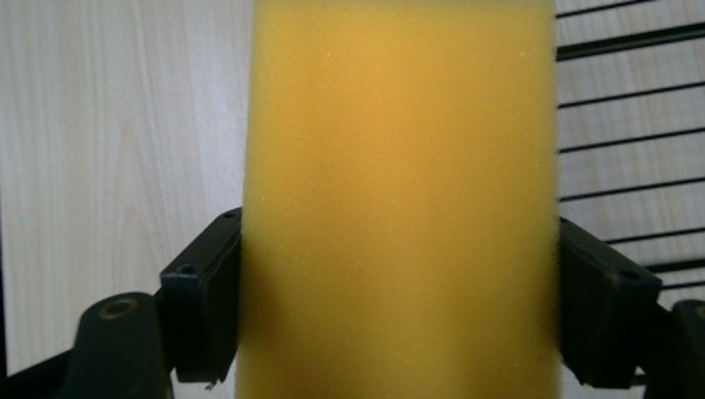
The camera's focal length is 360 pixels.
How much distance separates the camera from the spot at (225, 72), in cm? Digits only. 18.6
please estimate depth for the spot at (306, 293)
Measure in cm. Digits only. 6.5
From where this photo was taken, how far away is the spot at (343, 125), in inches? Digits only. 2.6
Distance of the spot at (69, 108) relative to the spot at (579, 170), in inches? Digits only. 10.2
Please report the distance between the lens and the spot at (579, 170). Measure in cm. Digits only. 16.7
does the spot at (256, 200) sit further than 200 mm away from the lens Nope
